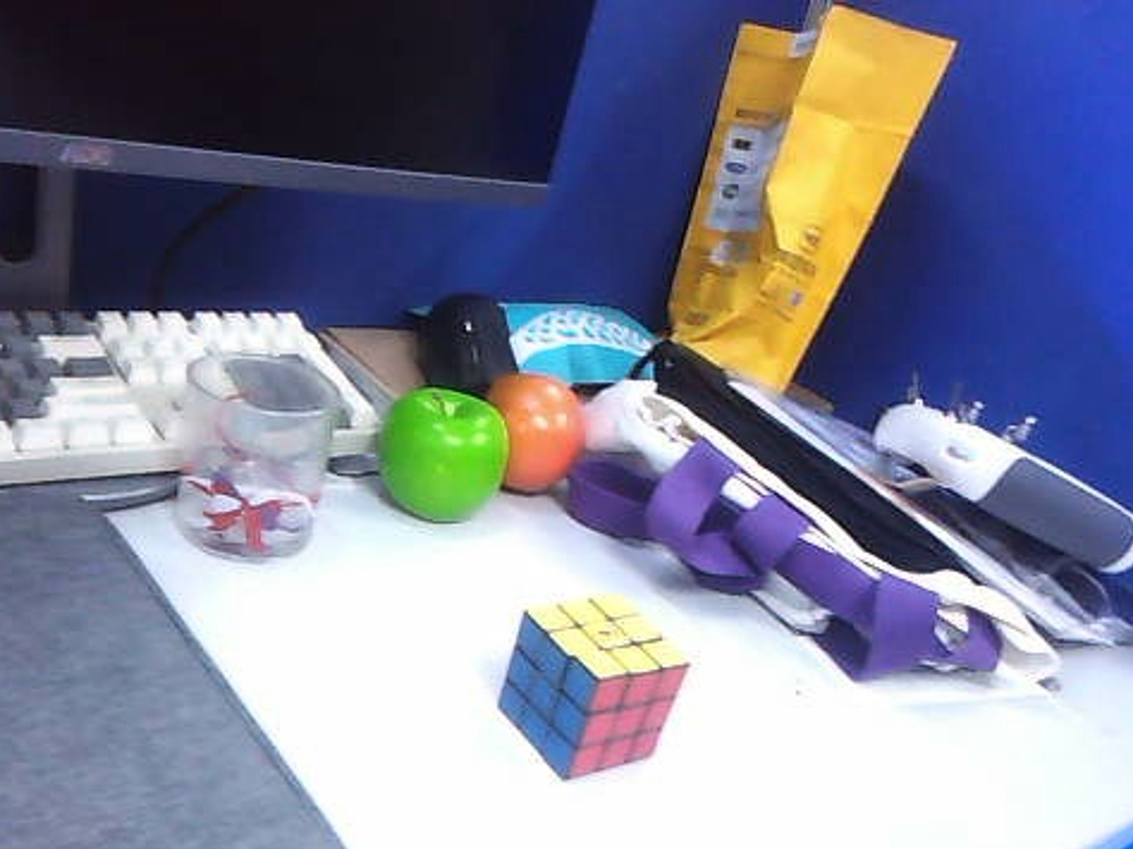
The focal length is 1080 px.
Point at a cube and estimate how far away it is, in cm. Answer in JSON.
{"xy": [596, 675], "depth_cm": 46.3}
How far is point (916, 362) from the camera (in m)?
0.905
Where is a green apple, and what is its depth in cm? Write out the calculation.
Position in the image: (441, 436)
Opposite edges: (425, 518), (457, 393)
Size in pixels = √((457 − 425)² + (518 − 393)²) = 129 px
Real size ≈ 7.9 cm
Depth = focal length × real size ÷ size in pixels = 1080 × 7.9 ÷ 129 = 66.1 cm
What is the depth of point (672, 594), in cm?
66.3
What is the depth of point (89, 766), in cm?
39.9
